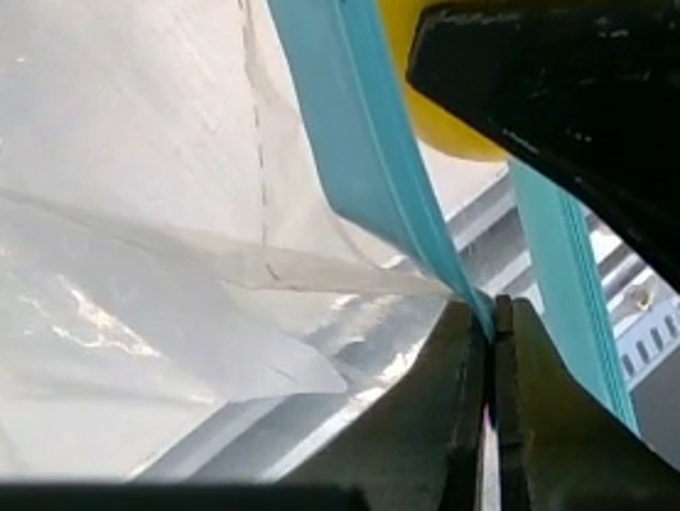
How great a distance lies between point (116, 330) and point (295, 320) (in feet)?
0.22

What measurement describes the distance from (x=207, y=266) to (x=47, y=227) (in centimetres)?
5.8

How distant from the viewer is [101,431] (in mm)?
383

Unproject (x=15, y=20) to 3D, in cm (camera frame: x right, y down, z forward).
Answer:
(-9.8, -7.2, 30.8)

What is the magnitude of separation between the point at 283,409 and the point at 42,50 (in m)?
0.18

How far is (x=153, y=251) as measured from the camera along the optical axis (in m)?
0.36

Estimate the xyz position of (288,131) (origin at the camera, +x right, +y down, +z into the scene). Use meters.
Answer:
(-0.018, -0.046, 0.361)

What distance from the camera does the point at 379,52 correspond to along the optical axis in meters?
0.12

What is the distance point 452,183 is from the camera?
410 millimetres

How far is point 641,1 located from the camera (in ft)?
0.33

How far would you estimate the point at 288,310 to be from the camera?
0.39m

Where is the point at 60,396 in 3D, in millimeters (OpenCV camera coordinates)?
(-98, 50, 370)

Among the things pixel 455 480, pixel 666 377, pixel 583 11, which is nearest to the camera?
pixel 455 480

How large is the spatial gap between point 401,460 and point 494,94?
5.5cm

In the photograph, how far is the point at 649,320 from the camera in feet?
1.63

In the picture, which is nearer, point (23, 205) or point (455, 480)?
point (455, 480)

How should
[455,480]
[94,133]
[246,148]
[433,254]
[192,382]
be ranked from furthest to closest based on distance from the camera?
[192,382] → [246,148] → [94,133] → [433,254] → [455,480]

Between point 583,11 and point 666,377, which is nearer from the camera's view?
point 583,11

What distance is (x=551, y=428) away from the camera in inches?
3.45

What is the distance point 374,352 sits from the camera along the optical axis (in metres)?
0.42

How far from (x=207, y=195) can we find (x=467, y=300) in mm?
240

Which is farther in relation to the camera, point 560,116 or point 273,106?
point 273,106

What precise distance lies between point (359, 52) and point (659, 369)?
1.450ft
